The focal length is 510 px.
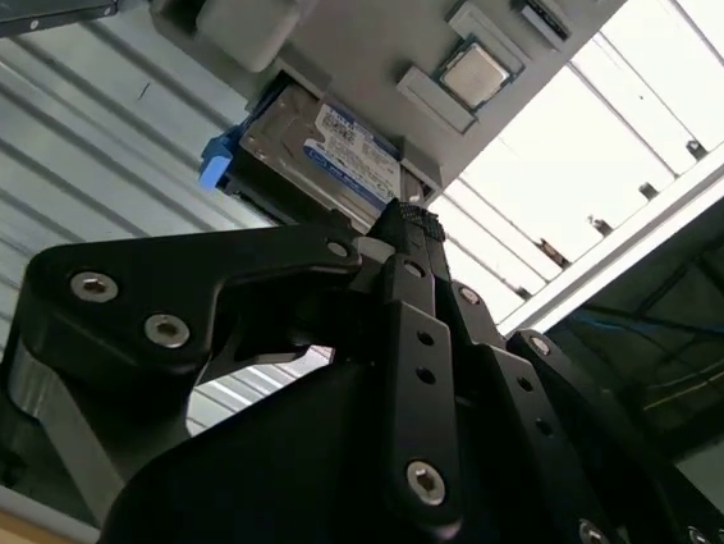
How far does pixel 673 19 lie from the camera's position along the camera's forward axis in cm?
30.0

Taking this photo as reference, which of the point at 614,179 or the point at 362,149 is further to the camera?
the point at 614,179

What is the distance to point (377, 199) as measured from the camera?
250 millimetres

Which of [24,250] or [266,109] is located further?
[24,250]

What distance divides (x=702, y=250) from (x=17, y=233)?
141.6 centimetres

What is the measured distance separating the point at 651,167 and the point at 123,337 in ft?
1.24

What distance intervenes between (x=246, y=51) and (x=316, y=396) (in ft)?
0.50

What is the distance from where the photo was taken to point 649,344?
1410 millimetres

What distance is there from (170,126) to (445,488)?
13.79 inches

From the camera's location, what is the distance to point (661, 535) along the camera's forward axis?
7.8 centimetres

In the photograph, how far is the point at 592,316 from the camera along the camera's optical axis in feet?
4.48

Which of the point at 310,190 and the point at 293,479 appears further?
the point at 310,190

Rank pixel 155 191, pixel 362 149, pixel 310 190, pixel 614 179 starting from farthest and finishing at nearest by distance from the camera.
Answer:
pixel 155 191
pixel 614 179
pixel 362 149
pixel 310 190

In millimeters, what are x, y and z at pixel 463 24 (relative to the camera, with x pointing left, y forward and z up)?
(-60, 293, 146)

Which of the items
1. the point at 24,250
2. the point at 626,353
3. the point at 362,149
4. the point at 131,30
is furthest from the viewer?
the point at 626,353

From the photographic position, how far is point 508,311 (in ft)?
1.39

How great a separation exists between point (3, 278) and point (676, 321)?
4.892 ft

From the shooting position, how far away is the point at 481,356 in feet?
0.33

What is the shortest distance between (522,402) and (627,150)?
12.60 inches

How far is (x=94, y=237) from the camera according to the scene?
16.11 inches

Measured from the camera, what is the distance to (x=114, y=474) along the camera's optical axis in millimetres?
64

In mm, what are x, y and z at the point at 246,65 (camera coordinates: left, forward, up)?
(44, 191, 78)

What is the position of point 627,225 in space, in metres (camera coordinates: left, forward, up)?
(-0.200, 0.375, 0.035)
